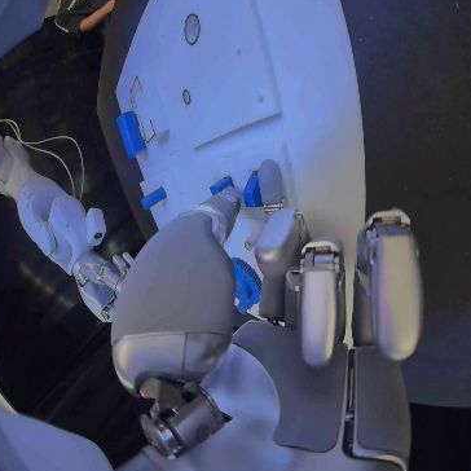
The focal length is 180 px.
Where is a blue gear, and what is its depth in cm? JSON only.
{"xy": [246, 280], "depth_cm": 20.8}
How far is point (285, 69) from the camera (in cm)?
9.3
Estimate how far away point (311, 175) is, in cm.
11.6
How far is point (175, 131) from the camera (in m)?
0.184
